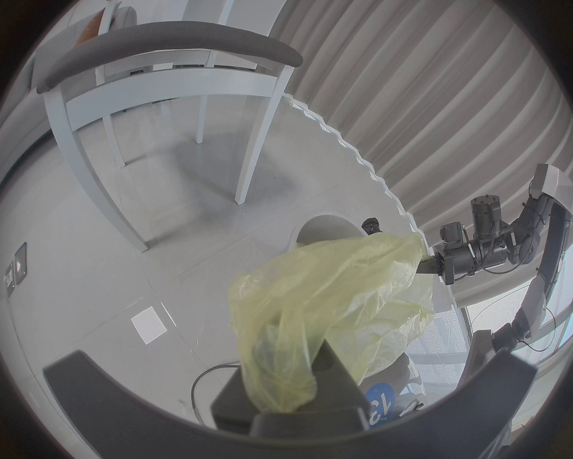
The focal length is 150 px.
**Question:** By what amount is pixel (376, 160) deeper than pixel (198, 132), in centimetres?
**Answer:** 60.8

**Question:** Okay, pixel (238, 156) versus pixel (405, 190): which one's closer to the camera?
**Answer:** pixel (238, 156)

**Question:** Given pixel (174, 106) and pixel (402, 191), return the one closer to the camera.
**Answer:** pixel (174, 106)

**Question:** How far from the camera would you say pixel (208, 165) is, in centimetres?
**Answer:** 55.3

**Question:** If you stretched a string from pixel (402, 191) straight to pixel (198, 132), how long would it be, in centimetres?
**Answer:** 145.6

